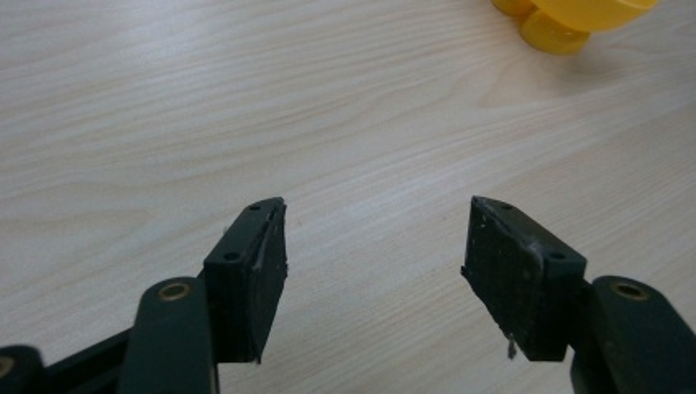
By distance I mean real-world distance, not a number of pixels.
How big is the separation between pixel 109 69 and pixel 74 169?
61 mm

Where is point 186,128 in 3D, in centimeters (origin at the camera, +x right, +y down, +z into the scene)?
(-8.1, -3.4, 17.7)

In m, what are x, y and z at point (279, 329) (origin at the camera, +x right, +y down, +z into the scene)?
(-0.027, 0.053, 0.143)

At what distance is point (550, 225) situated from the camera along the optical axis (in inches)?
7.53

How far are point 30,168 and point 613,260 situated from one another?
28.7 centimetres

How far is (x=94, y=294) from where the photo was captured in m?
0.137

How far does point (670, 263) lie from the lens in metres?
0.196

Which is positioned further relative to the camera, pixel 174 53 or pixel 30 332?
pixel 174 53

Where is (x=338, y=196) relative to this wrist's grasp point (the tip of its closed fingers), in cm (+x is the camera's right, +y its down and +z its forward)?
(-1.4, -0.8, 6.1)

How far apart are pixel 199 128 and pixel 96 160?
4.7 centimetres

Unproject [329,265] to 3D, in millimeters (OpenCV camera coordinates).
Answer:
(-8, 30, 158)

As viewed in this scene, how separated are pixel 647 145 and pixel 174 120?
0.966ft

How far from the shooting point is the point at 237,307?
70mm

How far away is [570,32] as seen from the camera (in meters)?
0.248

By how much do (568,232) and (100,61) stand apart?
266 millimetres

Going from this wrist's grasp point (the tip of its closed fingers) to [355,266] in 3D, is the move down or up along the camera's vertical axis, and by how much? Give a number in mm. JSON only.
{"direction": "down", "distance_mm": 24}

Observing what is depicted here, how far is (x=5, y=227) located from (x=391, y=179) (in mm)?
167

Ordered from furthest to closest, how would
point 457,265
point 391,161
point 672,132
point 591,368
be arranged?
1. point 672,132
2. point 391,161
3. point 457,265
4. point 591,368

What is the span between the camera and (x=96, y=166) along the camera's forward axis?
0.525 feet

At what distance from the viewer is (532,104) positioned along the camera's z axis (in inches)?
9.17

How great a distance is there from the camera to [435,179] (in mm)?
190

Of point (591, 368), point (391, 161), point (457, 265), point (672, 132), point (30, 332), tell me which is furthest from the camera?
point (672, 132)

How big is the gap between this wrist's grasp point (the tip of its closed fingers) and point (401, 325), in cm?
6.2

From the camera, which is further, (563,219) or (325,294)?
(563,219)

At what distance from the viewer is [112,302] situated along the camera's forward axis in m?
0.137

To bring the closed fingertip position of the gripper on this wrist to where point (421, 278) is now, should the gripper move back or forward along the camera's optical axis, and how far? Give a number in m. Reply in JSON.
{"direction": "forward", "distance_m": 0.050}
